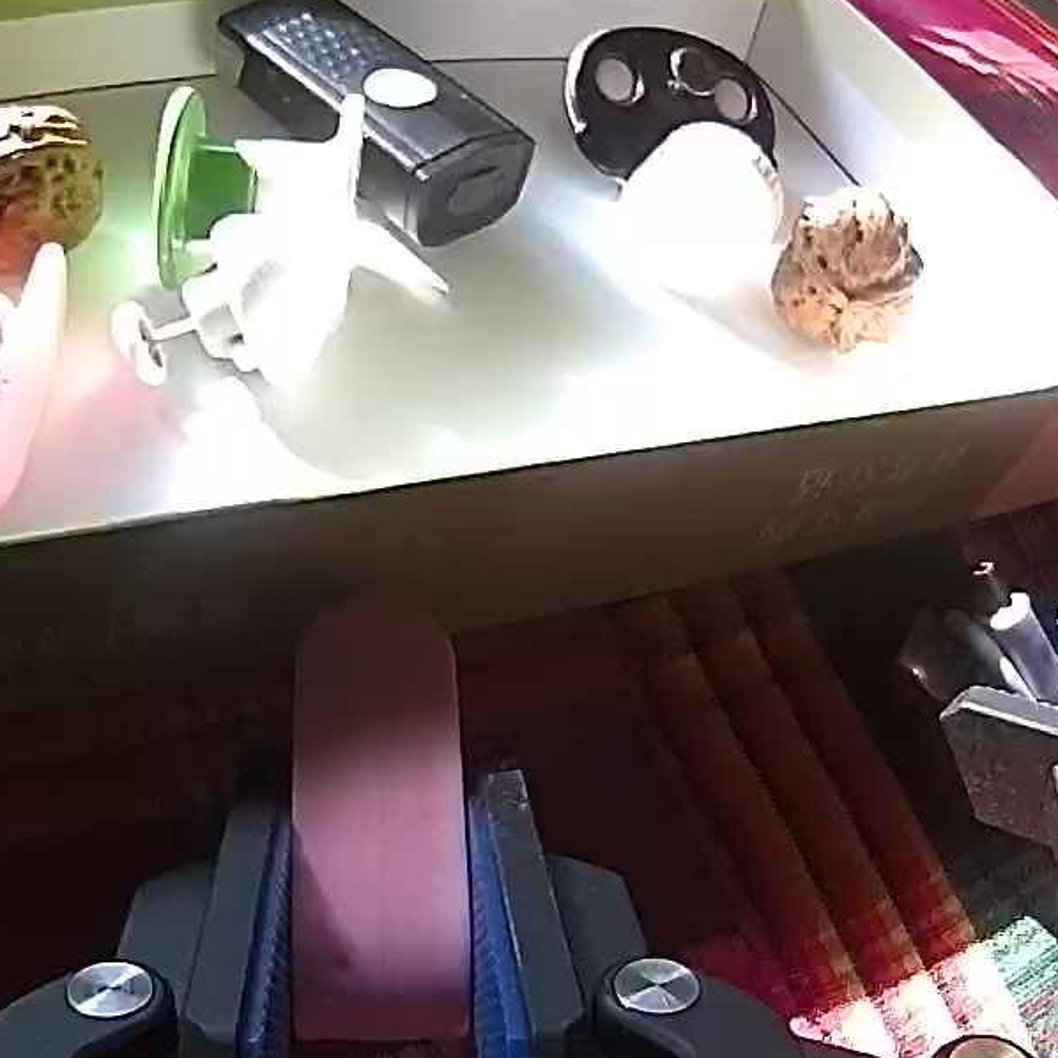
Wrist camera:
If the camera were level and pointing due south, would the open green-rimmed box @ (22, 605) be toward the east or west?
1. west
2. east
2

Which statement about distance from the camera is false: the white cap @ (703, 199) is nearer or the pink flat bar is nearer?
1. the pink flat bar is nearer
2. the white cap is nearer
2

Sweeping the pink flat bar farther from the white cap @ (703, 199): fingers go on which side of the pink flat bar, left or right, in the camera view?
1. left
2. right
2

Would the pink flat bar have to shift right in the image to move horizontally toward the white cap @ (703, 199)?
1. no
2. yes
2

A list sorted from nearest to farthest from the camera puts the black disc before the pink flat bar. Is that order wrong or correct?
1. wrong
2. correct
1

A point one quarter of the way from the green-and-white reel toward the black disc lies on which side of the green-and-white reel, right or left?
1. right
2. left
1

